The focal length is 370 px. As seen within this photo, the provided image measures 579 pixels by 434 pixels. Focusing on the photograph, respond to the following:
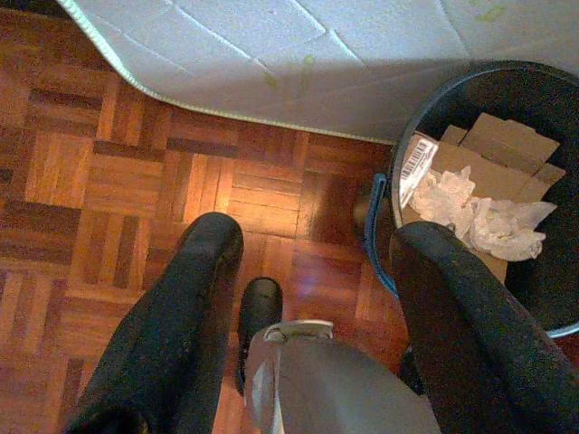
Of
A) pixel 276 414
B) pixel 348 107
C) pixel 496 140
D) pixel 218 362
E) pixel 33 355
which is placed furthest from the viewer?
pixel 33 355

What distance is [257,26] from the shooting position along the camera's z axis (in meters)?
0.36

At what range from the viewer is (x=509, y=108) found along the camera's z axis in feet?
1.41

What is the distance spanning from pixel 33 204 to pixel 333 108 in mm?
523

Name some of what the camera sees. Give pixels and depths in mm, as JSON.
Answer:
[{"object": "barcoded packet", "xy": [414, 164], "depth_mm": 461}]

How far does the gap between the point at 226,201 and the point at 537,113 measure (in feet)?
1.51

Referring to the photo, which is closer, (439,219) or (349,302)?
(439,219)

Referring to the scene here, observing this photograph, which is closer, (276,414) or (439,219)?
(276,414)

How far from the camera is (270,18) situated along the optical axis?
34.4cm

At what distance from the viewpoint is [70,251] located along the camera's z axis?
2.032 ft

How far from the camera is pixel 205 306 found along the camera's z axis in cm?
6.7

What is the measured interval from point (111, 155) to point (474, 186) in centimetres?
57.1

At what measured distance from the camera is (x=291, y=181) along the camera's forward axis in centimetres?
64.5

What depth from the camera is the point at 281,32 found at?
0.36 m

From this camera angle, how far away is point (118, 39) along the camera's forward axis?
421 millimetres

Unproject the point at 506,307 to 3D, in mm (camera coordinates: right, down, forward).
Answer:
(38, 16, 66)

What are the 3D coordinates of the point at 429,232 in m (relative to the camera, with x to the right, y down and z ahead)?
(0.035, 0.004, 0.093)

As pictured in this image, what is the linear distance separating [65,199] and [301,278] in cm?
42.4
